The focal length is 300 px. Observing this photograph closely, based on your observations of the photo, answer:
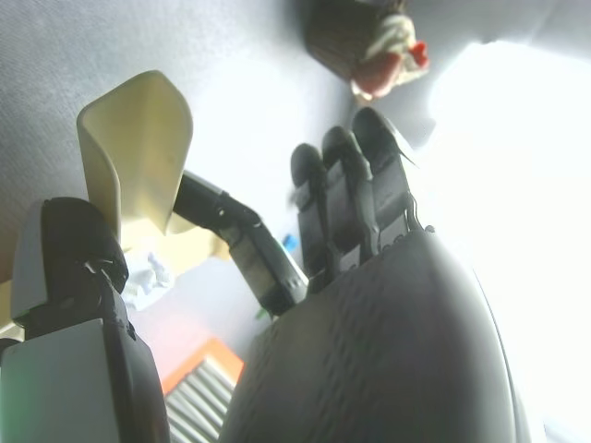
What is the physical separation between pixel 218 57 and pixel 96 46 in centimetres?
6.5

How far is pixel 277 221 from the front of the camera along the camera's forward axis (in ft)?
1.261

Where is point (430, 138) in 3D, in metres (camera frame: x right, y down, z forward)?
(0.128, -0.109, 0.341)

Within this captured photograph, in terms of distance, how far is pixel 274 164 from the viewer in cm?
29.3

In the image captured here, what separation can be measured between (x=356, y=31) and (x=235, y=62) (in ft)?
0.259

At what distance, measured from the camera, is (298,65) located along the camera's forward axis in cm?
23.0

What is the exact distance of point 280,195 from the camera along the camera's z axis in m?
0.346

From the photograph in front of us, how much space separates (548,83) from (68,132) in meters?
0.312

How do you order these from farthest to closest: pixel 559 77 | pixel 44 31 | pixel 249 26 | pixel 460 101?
pixel 460 101, pixel 559 77, pixel 249 26, pixel 44 31

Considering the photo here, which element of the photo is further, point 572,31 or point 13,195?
point 572,31

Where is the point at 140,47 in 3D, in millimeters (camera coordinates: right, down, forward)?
(-77, -83, 132)

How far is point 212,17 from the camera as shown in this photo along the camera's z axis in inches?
5.95

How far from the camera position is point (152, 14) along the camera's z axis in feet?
0.419

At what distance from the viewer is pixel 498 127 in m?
0.290

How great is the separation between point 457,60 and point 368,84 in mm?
110

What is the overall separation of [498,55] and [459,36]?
0.034 metres

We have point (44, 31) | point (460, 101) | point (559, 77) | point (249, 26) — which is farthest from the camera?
point (460, 101)

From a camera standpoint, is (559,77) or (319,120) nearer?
(559,77)

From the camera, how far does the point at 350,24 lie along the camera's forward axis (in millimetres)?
195

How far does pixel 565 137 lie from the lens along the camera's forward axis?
0.845 feet

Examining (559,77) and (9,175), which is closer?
(9,175)

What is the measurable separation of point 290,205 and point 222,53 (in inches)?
8.97

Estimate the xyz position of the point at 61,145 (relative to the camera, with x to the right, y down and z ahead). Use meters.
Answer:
(-0.111, -0.040, 0.131)
